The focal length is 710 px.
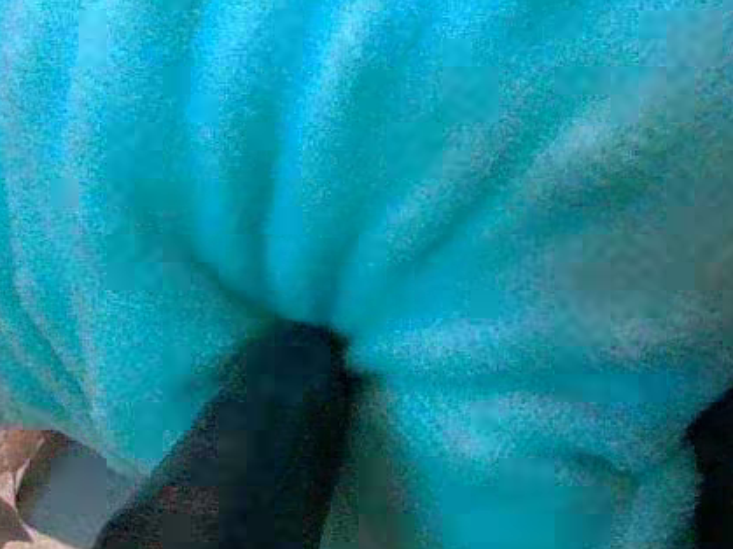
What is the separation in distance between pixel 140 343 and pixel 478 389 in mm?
45

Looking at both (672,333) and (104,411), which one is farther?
(104,411)

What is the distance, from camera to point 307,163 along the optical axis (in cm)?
7.7

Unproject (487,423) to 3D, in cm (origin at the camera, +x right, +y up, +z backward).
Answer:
(1.3, -1.6, -7.6)

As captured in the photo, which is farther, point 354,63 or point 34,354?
point 34,354

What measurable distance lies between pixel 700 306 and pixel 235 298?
0.06 meters

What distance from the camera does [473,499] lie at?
80 millimetres

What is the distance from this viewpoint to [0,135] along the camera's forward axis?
0.10 metres

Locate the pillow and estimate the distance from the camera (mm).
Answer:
(462, 161), 68 mm

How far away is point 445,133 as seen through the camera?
68 millimetres

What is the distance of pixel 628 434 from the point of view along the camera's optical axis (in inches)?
2.81

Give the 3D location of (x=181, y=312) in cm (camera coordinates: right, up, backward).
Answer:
(-2.3, -0.5, -9.4)

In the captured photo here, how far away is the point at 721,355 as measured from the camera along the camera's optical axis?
67 millimetres

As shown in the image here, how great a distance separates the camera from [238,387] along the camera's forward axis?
0.270ft

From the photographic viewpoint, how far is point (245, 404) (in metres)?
0.08

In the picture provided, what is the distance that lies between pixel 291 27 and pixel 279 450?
4.2 centimetres

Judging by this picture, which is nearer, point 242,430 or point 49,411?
point 242,430

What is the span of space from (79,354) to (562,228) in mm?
72
